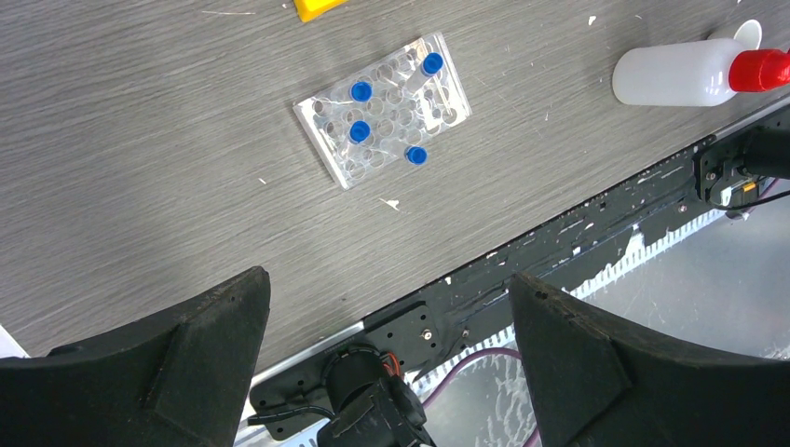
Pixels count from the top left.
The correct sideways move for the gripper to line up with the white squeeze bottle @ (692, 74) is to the right.
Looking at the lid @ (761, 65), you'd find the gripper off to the left in this shot.
